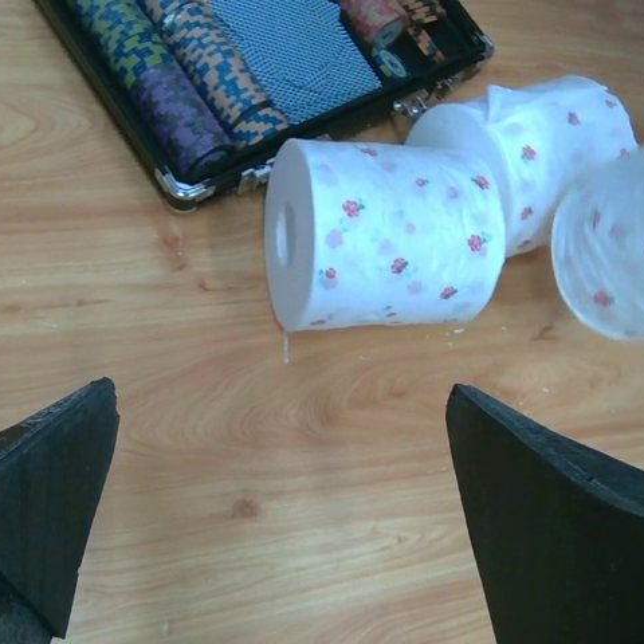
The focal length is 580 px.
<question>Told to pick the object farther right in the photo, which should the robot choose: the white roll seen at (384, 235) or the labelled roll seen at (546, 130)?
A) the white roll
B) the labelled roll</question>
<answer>B</answer>
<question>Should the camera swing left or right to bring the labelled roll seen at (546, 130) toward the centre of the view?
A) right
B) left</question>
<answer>A</answer>
